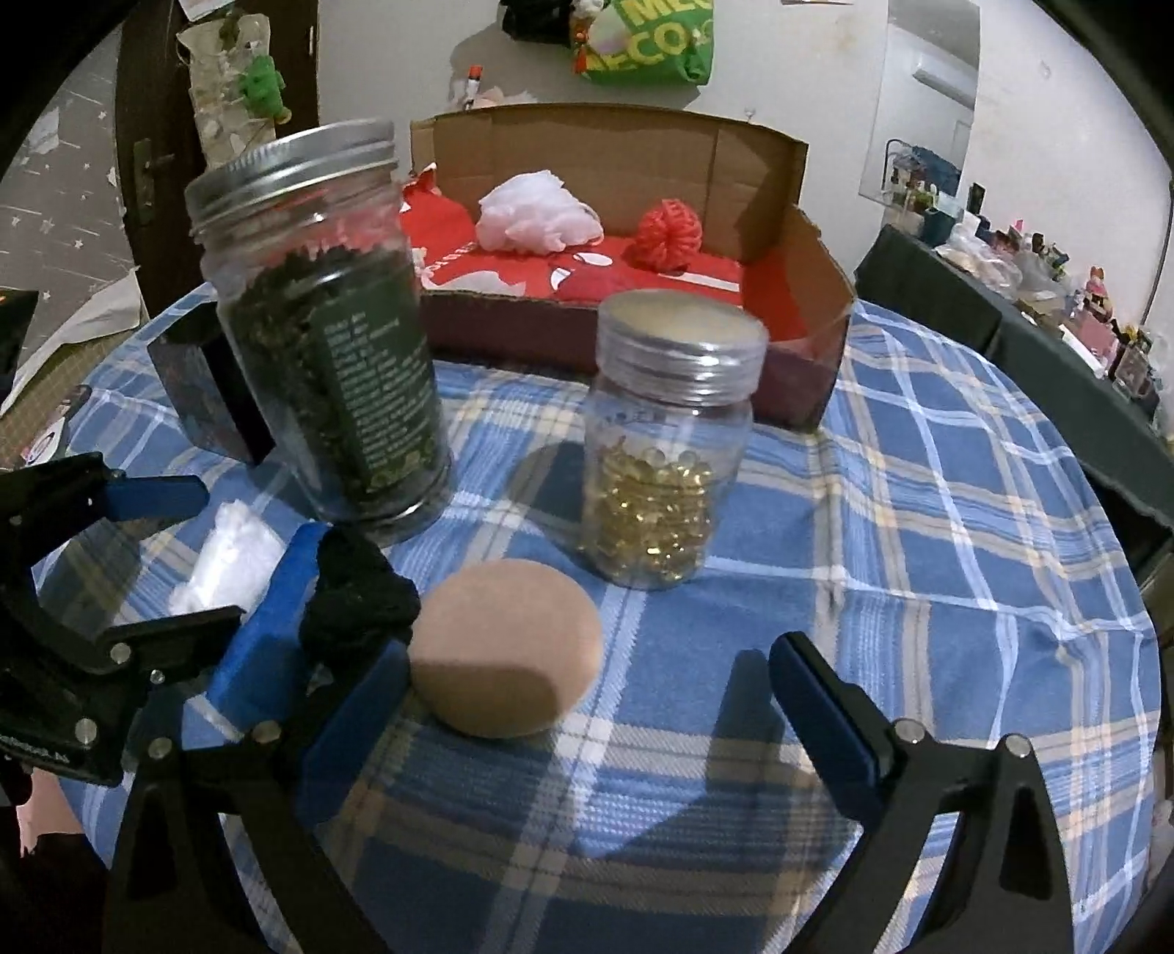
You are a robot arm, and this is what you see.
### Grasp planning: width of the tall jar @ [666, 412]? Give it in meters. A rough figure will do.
Roughly 0.04 meters.

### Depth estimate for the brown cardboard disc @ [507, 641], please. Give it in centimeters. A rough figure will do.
Roughly 11 centimeters.

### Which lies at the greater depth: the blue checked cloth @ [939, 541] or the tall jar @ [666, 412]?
The blue checked cloth.

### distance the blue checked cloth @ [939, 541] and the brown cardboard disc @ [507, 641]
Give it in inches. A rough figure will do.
Roughly 7 inches.

